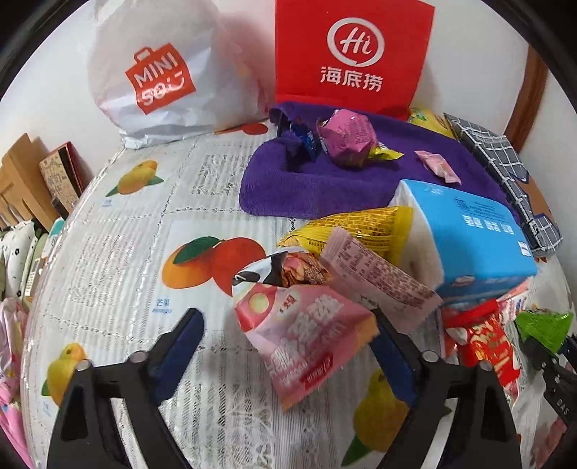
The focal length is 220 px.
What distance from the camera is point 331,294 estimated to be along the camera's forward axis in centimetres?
8.9

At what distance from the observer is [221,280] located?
153 millimetres

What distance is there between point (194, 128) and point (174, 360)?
313mm

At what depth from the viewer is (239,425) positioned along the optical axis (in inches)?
3.81

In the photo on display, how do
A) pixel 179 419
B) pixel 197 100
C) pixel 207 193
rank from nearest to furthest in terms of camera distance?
pixel 179 419
pixel 207 193
pixel 197 100

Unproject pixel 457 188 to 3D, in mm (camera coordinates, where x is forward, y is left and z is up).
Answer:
(237, -248, 89)

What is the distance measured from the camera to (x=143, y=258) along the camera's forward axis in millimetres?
160

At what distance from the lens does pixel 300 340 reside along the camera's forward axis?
0.085 m

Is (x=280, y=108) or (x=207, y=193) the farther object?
(x=280, y=108)

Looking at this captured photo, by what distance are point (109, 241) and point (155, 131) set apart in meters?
0.193

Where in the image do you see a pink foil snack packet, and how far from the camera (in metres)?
(307, 332), 0.083 metres

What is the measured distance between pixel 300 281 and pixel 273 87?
39.3 cm

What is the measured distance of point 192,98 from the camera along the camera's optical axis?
0.743 feet

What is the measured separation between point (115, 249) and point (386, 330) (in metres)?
0.221

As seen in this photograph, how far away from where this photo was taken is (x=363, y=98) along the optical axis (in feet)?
0.881

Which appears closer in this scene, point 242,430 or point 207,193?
point 242,430

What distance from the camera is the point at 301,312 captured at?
0.086m

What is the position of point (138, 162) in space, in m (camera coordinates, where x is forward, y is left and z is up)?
(0.246, 0.206, 0.124)
